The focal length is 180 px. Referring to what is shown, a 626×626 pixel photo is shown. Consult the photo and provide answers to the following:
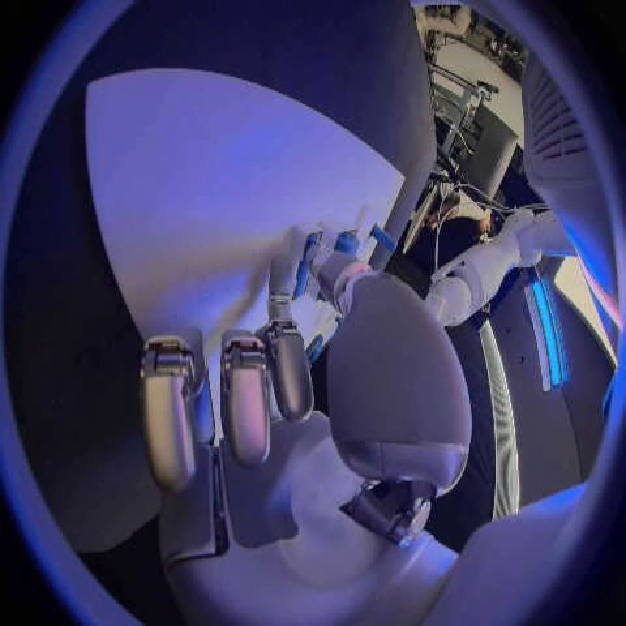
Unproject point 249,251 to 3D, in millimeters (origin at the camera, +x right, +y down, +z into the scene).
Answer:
(-37, -31, 104)

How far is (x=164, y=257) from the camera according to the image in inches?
2.48

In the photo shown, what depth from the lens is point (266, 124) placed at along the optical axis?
66 mm

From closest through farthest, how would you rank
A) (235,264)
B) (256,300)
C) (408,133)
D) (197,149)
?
(197,149)
(235,264)
(256,300)
(408,133)

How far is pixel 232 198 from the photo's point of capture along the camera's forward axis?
0.077m

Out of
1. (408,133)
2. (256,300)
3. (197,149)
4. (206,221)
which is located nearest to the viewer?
(197,149)

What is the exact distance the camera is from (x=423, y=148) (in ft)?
0.886

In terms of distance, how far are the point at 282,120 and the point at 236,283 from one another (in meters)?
0.083

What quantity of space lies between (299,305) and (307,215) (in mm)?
99

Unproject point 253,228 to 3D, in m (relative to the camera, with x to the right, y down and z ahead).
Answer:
(-0.033, -0.040, 0.097)

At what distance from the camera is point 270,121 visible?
2.63 inches

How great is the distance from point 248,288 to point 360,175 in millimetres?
142

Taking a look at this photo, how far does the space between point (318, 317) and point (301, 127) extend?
0.784 feet

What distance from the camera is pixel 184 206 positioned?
0.060 meters

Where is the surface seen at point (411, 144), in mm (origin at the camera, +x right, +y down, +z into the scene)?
(175, -229, 215)

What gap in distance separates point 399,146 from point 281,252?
22.2cm

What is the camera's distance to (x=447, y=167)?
0.533 metres

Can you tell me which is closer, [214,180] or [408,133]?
[214,180]

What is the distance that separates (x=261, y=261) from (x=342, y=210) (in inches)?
3.84

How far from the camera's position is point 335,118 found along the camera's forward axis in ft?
0.304

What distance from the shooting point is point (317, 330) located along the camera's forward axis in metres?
0.339

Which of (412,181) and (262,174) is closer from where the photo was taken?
(262,174)
